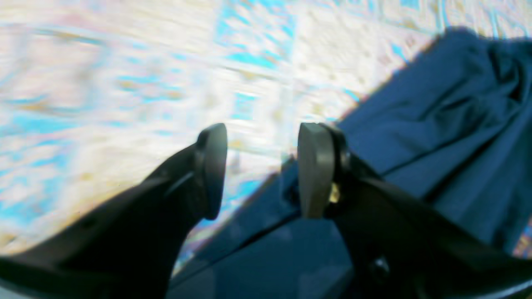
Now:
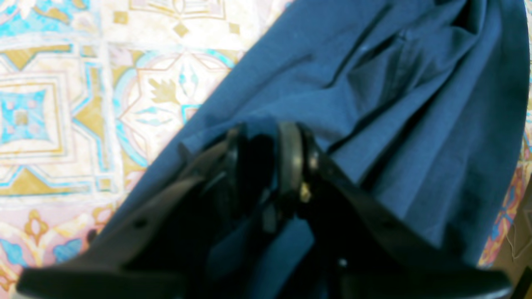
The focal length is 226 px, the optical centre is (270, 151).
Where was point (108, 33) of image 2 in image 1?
[295, 73]
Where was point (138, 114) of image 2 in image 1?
[301, 118]
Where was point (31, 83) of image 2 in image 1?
[252, 91]
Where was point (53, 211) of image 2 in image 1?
[249, 161]
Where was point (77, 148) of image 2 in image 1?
[268, 130]
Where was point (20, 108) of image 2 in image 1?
[245, 103]
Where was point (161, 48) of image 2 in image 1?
[319, 85]
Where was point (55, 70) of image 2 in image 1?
[265, 87]
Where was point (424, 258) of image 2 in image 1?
on the gripper
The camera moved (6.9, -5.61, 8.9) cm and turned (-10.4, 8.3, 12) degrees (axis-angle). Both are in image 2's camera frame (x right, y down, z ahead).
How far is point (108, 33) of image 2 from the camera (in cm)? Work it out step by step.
In image 1: (295, 73)
Lens distortion: small
With the camera's turn undone = (295, 73) rotated by (10.4, -8.3, -12) degrees = (240, 23)
Disparity in x = 240 - 108 = 132 px
Pixels from centre = 240 - 270 = -30 px
Depth = (focal length × move right - pixels from centre × move ahead) / disparity = (226 × 6.9 - (-30) × 8.9) / 132 = (1559.4 - (-267)) / 132 = 1826.4 / 132 = 13.8 cm
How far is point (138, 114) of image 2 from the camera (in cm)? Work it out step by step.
In image 1: (301, 118)
Lens distortion: small
With the camera's turn undone = (301, 118) rotated by (10.4, -8.3, -12) degrees = (257, 73)
Disparity in x = 257 - 138 = 119 px
Pixels from centre = 257 - 270 = -13 px
Depth = (focal length × move right - pixels from centre × move ahead) / disparity = (226 × 6.9 - (-13) × 8.9) / 119 = (1559.4 - (-115.7)) / 119 = 1675.1 / 119 = 14.1 cm
